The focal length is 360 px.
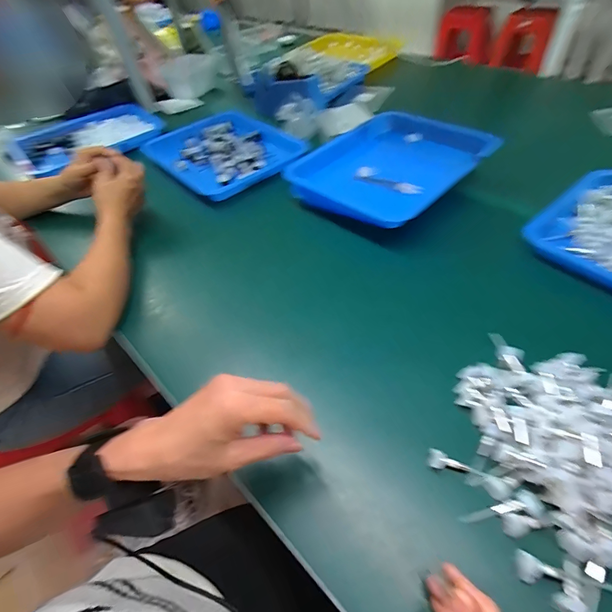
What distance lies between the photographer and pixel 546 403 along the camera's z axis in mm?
358

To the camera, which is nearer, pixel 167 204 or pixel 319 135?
pixel 167 204

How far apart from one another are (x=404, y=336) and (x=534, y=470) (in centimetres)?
38.2

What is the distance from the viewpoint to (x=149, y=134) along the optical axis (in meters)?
0.860

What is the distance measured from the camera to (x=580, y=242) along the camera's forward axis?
51.8cm

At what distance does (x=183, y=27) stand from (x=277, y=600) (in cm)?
156.7

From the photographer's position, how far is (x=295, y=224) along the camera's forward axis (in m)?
0.620

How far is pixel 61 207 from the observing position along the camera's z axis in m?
0.686

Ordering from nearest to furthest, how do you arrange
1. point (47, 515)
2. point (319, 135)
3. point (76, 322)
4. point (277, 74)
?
point (47, 515) < point (76, 322) < point (319, 135) < point (277, 74)

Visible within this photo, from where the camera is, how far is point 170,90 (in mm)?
1031

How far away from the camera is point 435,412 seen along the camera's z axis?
687 millimetres

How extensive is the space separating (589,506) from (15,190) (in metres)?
0.938

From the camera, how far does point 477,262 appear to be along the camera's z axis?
2.168 ft

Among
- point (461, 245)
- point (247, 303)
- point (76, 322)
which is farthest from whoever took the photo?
point (461, 245)

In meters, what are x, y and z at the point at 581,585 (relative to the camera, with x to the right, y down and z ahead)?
(0.215, 0.219, 0.279)

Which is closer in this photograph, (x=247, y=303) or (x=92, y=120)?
(x=247, y=303)

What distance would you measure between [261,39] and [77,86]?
23.87 inches

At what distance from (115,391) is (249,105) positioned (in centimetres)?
88.4

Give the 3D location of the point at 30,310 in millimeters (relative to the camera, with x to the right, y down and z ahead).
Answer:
(-312, 5, 404)

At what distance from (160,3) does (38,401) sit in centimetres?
195.0

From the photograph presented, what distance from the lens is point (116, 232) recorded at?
575mm

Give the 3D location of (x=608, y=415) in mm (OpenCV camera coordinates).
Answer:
(293, 106, 345)
